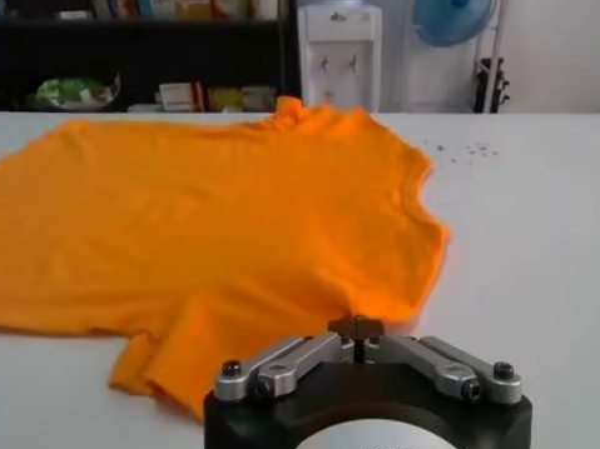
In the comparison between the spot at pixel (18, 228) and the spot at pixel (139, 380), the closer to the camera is the spot at pixel (139, 380).
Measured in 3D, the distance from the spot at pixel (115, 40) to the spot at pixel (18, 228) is 5.9ft.
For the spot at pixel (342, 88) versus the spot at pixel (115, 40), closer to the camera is the spot at pixel (342, 88).
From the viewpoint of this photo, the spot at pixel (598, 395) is 0.7ft away.
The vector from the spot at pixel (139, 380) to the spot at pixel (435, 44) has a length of 5.2ft.
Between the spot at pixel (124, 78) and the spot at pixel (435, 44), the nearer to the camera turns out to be the spot at pixel (435, 44).
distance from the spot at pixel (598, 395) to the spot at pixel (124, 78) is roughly 7.2ft
